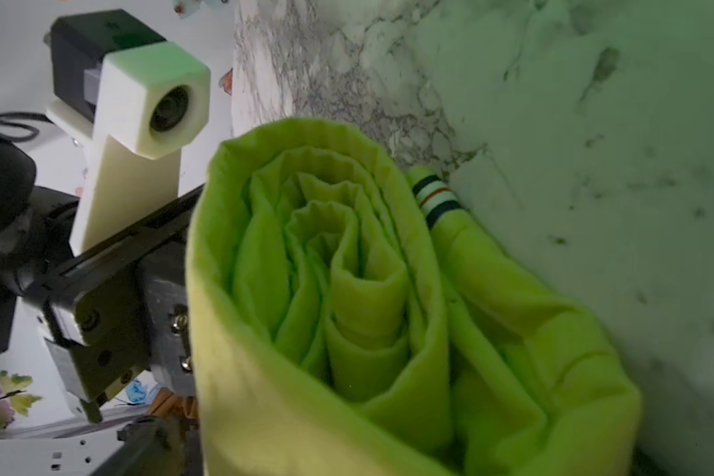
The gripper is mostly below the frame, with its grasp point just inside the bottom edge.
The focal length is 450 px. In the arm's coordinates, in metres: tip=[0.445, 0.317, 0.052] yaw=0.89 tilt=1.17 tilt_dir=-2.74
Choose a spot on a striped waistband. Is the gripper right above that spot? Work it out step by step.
Striped waistband: at (432, 198)
Where the gripper would land: (536, 410)
Error right in the image ≈ -0.026 m
Error up in the image ≈ 0.051 m
Image right, in the arm's axes = (cos(yaw), sin(yaw)) = (cos(0.89), sin(0.89)) = (0.629, 0.777)
Image up, in the arm's axes = (-sin(yaw), cos(yaw)) = (-0.777, 0.629)
Move = error right × image right + error up × image up = -0.026 × (0.629, 0.777) + 0.051 × (-0.777, 0.629) = (-0.056, 0.012) m
Target = tip + move = (0.445, 0.317) + (-0.056, 0.012) = (0.389, 0.329) m
Distance to move = √((-0.056)² + 0.012²) = 0.057 m
Lined up (within 0.02 m)? 0.057 ≥ 0.02, so no
